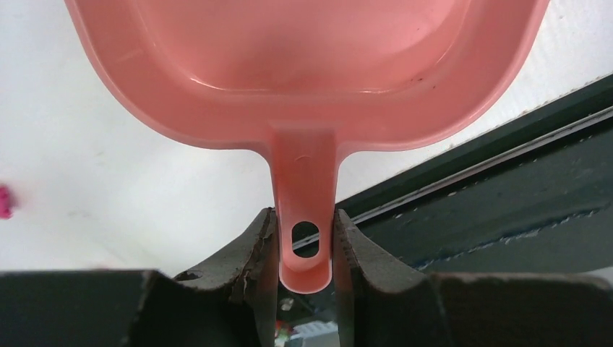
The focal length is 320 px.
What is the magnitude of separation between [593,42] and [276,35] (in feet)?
0.545

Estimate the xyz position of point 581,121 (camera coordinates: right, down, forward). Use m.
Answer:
(0.166, -0.036, 0.197)

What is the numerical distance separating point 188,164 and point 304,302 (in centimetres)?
19.2

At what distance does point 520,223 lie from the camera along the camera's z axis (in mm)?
242

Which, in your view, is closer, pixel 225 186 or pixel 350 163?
pixel 350 163

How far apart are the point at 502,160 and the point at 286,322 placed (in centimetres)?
27.6

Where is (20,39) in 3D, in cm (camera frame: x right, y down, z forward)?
(-20.3, -9.6, 21.0)

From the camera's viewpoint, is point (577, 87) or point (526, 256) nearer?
point (577, 87)

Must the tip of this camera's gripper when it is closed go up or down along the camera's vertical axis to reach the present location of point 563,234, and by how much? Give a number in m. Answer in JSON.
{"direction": "down", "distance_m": 0.024}

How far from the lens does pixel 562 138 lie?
206mm

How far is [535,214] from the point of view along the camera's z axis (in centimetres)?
23.6

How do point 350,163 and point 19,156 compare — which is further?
point 19,156

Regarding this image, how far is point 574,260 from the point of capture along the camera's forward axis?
0.254 metres

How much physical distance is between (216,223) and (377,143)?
0.708ft

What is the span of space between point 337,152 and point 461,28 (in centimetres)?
6.3

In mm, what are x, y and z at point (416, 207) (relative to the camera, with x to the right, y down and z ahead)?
(80, 23, 255)

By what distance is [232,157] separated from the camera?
24.2 cm

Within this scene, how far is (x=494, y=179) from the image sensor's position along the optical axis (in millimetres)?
227

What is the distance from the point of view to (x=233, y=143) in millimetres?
114

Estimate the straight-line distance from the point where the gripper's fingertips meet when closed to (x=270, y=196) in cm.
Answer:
11.7

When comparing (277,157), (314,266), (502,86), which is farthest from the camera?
(314,266)

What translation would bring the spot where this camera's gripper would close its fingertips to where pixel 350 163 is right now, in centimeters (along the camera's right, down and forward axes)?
(2.6, -3.0, 7.9)

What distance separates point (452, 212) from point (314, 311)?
0.191 meters

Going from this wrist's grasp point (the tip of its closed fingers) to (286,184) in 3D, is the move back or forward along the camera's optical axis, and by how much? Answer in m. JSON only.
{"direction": "back", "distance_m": 0.026}

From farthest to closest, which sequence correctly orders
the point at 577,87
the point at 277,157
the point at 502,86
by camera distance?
1. the point at 577,87
2. the point at 277,157
3. the point at 502,86

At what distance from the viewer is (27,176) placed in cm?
29.0

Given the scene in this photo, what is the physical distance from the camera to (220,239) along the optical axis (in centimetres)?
30.3
